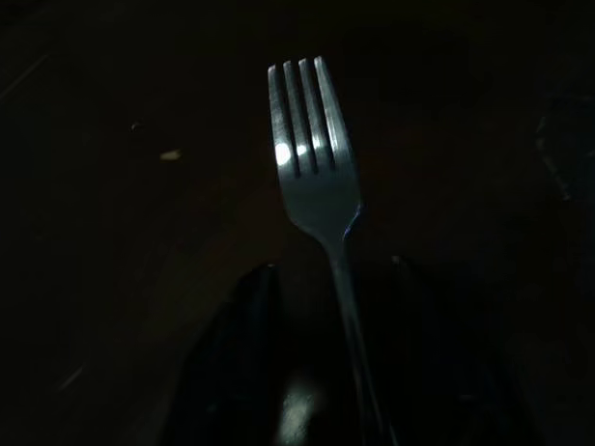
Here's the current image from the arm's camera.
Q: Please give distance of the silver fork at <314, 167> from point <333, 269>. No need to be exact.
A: 3 cm.
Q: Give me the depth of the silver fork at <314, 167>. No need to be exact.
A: 11 cm.
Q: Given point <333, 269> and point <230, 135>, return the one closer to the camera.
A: Point <333, 269>.
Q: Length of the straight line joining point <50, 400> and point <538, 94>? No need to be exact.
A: 16 cm.
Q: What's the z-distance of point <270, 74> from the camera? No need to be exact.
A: 13 cm.
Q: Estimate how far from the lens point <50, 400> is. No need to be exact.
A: 11 cm.
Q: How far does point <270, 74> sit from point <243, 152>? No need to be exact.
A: 3 cm.
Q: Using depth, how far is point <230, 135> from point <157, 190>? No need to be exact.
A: 3 cm.
